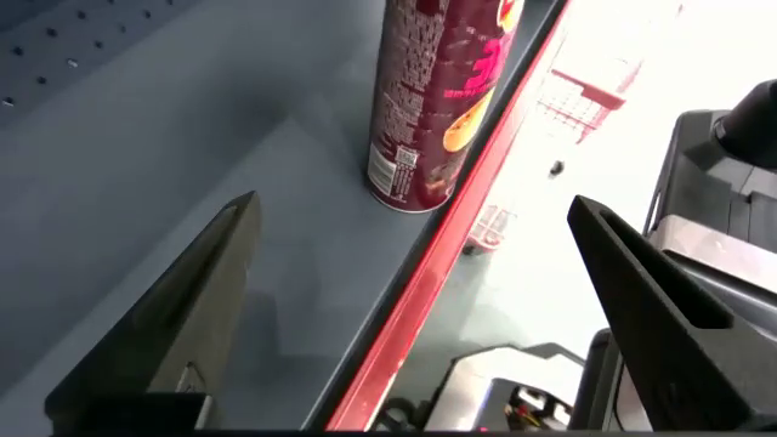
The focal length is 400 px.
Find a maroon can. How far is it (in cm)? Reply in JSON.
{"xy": [446, 41], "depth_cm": 16.8}
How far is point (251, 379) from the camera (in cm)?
20.9
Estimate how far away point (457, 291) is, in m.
1.258
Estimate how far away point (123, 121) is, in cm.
28.1
